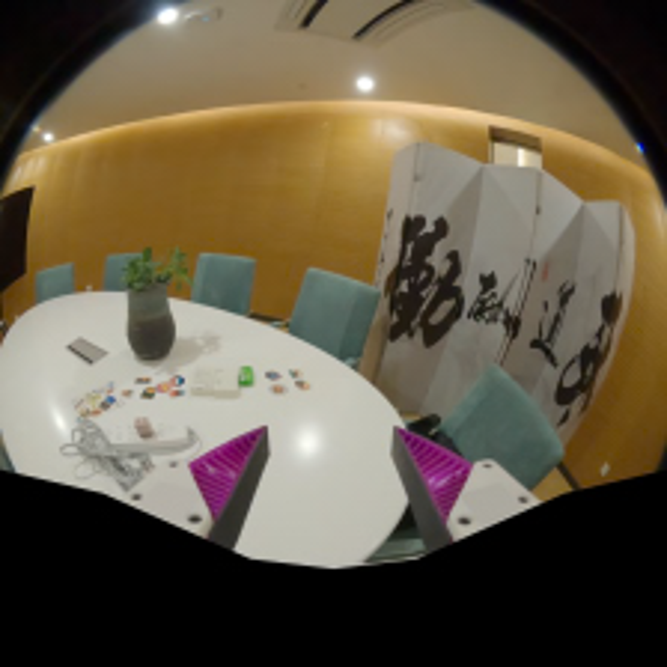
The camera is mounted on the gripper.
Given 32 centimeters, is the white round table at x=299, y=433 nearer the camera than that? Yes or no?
No.
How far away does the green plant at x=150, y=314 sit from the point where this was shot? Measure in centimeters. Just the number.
69.9
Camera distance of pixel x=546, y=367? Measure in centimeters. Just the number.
112.3
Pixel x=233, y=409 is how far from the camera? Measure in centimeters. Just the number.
66.2
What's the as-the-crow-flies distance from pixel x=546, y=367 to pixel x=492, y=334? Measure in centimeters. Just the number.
43.8
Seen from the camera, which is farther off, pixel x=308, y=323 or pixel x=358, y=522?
pixel x=308, y=323
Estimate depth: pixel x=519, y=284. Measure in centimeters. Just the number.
103.2
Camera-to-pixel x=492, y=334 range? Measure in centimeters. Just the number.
122.7
